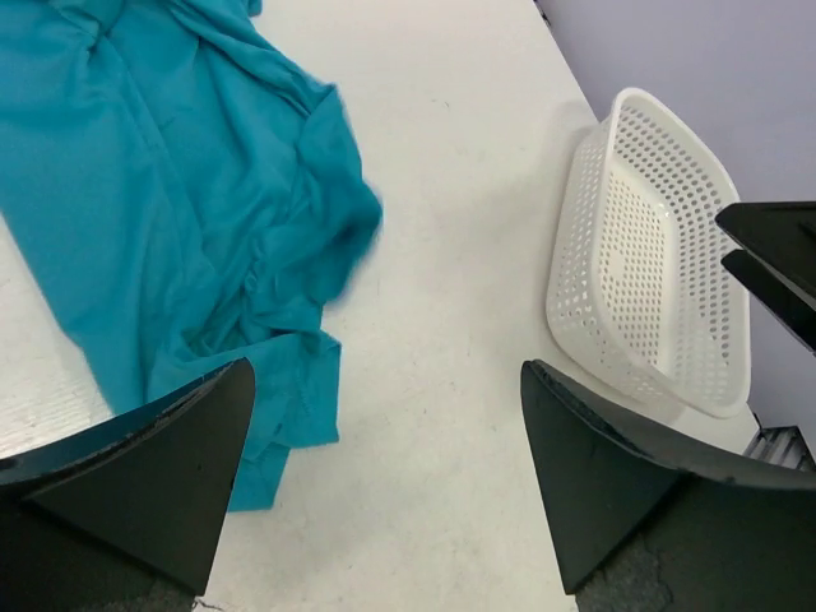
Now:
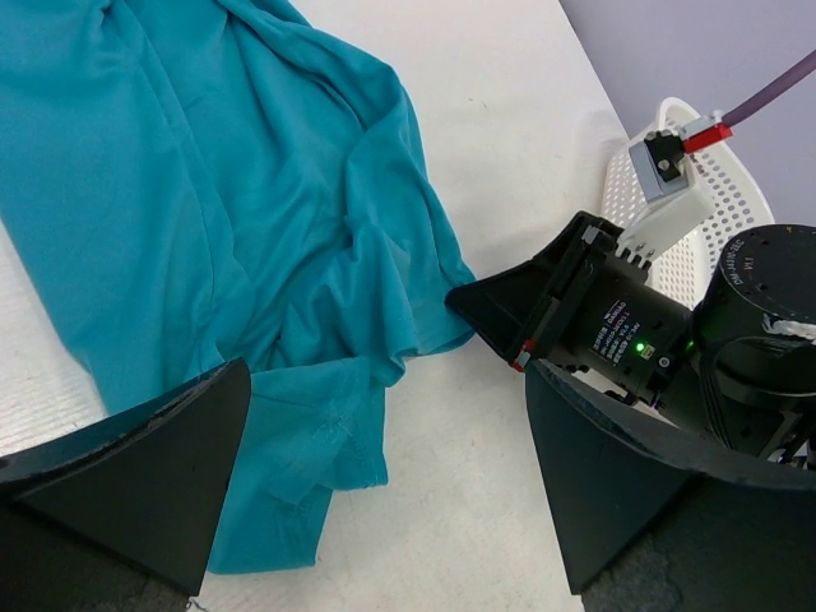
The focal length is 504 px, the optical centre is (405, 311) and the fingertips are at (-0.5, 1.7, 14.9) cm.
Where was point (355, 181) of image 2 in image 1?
[310, 183]
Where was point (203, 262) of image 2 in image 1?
[174, 259]
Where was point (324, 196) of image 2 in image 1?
[284, 198]
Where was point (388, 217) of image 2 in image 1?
[331, 216]
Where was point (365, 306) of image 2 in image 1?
[313, 293]
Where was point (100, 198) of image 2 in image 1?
[87, 209]
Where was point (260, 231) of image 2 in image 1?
[226, 230]
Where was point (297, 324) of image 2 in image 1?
[257, 309]
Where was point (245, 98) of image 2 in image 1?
[214, 114]
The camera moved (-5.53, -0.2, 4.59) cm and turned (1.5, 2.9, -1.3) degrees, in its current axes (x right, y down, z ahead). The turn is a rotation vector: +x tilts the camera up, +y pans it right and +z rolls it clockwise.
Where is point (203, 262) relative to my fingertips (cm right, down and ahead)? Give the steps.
Match in image 1: (174, 259)
Lens distortion: small
With the camera's turn undone = (174, 259) rotated by (-1.5, -2.9, 1.3) degrees = (144, 266)
Parallax in x = 144 - 203 = -59 px
Pixels from centre = 144 - 405 = -261 px
Depth = (focal length × move right - pixels from centre × move ahead) / parallax = (504 × (-5.53) - (-261) × 4.59) / (-59) = (-2787.12 - (-1197.99)) / (-59) = -1589.13 / (-59) = 26.9 cm
Right of the camera = (x - centre x) × depth / focal length = (203 - 405) × 26.9 / 504 = -10.8 cm
Down from the camera = (y - centre y) × depth / focal length = (262 - 311) × 26.9 / 504 = -2.6 cm
Offset = (right, down, depth) - fingertips = (-10.8, -2.6, 26.9) - (-0.5, 1.7, 14.9) = (-10.3, -4.3, 12.0) cm
Between the fingers? no
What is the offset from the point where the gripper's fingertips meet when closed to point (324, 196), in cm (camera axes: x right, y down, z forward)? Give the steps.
Match in image 1: (284, 198)
Lens distortion: small
With the camera's turn undone = (284, 198) rotated by (-1.5, -2.9, 1.3) degrees = (260, 207)
Parallax in x = 260 - 324 = -64 px
Pixels from centre = 260 - 405 = -145 px
Depth = (focal length × move right - pixels from centre × move ahead) / parallax = (504 × (-5.53) - (-145) × 4.59) / (-64) = (-2787.12 - (-665.55)) / (-64) = -2121.57 / (-64) = 33.1 cm
Right of the camera = (x - centre x) × depth / focal length = (324 - 405) × 33.1 / 504 = -5.3 cm
Down from the camera = (y - centre y) × depth / focal length = (196 - 311) × 33.1 / 504 = -7.6 cm
Offset = (right, down, depth) - fingertips = (-5.3, -7.6, 33.1) - (-0.5, 1.7, 14.9) = (-4.8, -9.3, 18.2) cm
Between the fingers? no
